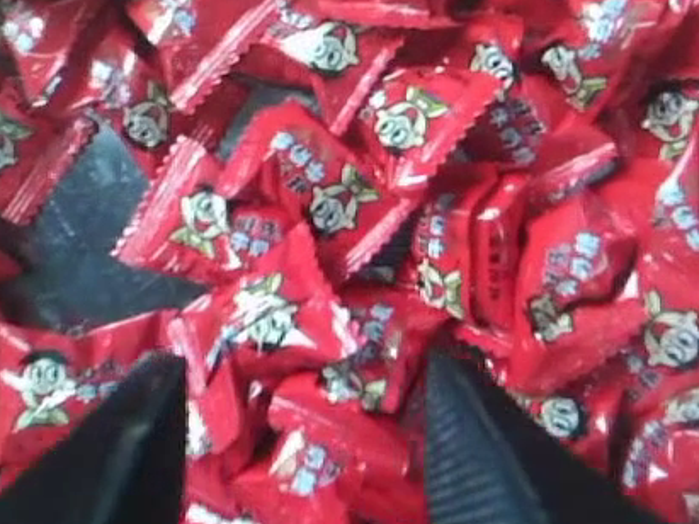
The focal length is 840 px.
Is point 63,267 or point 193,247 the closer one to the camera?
point 193,247

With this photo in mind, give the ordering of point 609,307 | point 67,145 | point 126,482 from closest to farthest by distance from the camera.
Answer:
point 126,482 → point 609,307 → point 67,145

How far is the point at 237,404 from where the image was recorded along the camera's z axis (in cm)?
17.0

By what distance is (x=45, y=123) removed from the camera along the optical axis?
190 mm

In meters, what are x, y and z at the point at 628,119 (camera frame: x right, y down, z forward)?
(0.058, -0.030, 0.177)

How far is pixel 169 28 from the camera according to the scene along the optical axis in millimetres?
176

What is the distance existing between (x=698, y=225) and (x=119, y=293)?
12.6cm

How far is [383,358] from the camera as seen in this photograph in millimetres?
171

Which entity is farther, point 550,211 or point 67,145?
point 67,145

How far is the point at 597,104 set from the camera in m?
0.168

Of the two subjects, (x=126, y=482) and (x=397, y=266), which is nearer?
(x=126, y=482)

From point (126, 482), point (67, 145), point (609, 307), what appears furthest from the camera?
point (67, 145)

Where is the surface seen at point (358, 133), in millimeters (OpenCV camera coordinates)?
(2, -27, 176)

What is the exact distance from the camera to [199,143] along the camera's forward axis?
19.1 cm

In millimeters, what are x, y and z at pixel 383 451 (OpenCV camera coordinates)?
(7, 37, 169)

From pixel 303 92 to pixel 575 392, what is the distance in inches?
3.40

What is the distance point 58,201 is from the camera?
198 millimetres

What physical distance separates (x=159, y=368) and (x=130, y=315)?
9.1 centimetres

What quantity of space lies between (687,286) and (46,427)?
0.440 ft

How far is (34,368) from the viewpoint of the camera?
0.598 ft

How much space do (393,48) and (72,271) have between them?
0.302 ft

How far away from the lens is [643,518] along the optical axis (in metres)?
0.080
